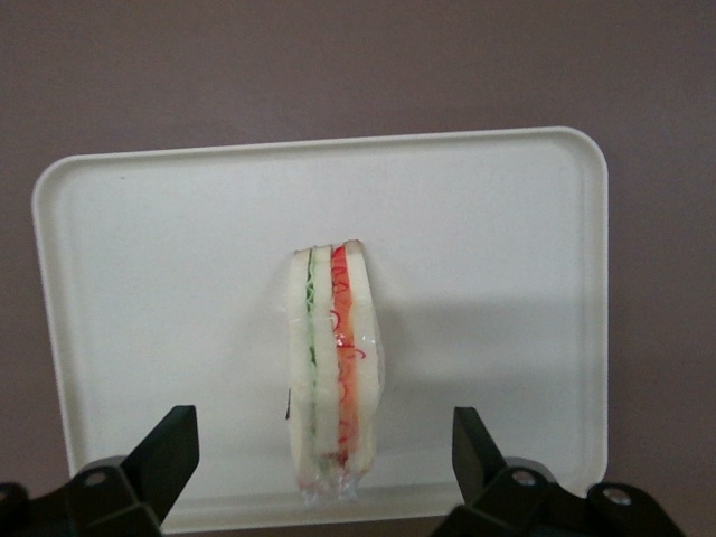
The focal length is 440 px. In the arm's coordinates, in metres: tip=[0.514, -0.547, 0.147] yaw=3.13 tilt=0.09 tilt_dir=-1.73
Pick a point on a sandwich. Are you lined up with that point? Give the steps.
Sandwich: pixel (335, 375)
Where the gripper would land: (336, 359)
Offset right in the image: about -0.001 m
Offset up in the image: about -0.007 m
Image right, in the arm's axes = (cos(yaw), sin(yaw)) = (cos(3.13), sin(3.13)) = (-1.000, 0.012)
Image up, in the arm's axes = (-sin(yaw), cos(yaw)) = (-0.012, -1.000)
Move = offset right * image right + offset up * image up = -0.001 * (-1.000, 0.012) + (-0.007) * (-0.012, -1.000) = (0.001, 0.007) m
Target = tip + move = (0.514, -0.547) + (0.001, 0.007) = (0.515, -0.540) m
Distance to move = sqrt(0.001^2 + 0.007^2) = 0.007 m
Lined up (within 0.02 m)? 0.007 < 0.02, so yes
